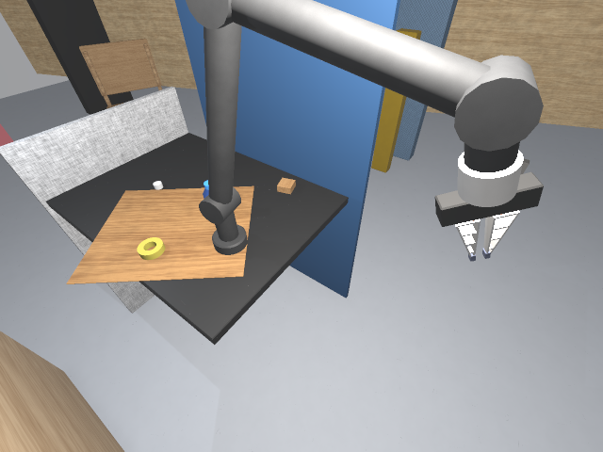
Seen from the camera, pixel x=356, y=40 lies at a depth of 31.1 cm.
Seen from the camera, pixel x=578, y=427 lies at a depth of 109.4 cm.
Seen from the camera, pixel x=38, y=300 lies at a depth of 151.5 cm.
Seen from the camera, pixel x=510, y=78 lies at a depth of 24.8 cm.
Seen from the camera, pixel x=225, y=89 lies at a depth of 46.3 cm.
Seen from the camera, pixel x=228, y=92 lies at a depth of 47.0 cm.
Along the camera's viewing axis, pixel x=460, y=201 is 38.3 cm out.
